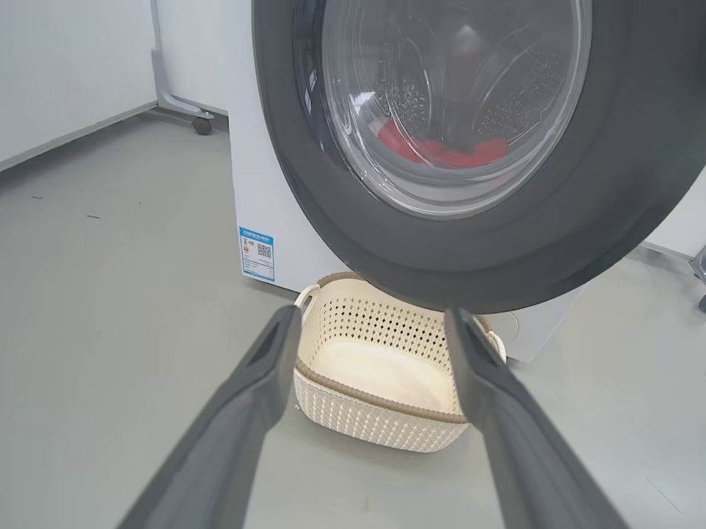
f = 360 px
Which is the far one, the point at (697, 209) or the point at (391, 330)?
The point at (697, 209)
Am I right that the point at (199, 264) is closer to the camera than the point at (547, 312), or not? (yes/no)
No
Let me know the depth of the point at (15, 309). I need it in centimetres.
Approx. 62.0 centimetres
Estimate, in the real 3D scene, the distance from the point at (547, 312) to the point at (126, 21). I need it in centimetres.
Approx. 131.6 centimetres
Find the depth of the point at (126, 21). I need it in centimetres.
Approx. 105.1 centimetres
Tell me the distance from the camera to the point at (42, 375). I need it in centimetres.
Approx. 53.7 centimetres
